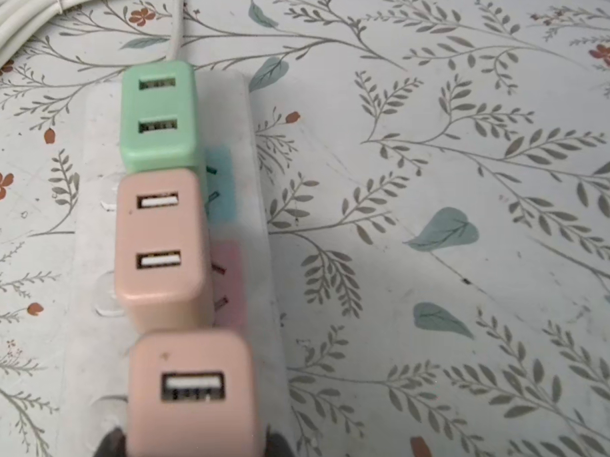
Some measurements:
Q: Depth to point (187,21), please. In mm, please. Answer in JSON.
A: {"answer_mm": 263}
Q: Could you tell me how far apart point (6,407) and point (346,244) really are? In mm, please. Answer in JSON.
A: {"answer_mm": 157}
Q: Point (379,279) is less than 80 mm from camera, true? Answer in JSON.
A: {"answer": false}
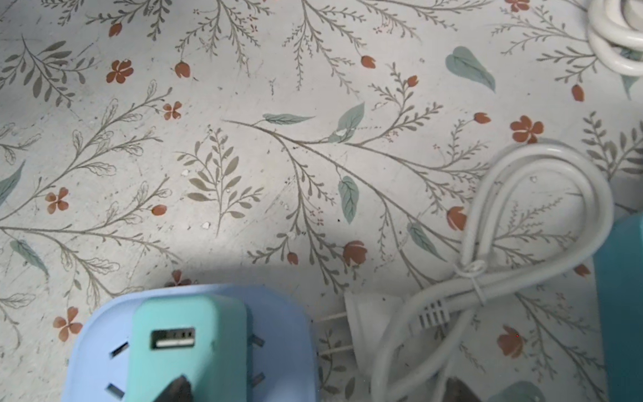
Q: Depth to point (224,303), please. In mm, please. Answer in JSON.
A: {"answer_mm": 113}
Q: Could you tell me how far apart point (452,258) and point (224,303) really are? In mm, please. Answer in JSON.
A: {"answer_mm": 114}
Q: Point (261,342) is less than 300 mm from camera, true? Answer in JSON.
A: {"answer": true}
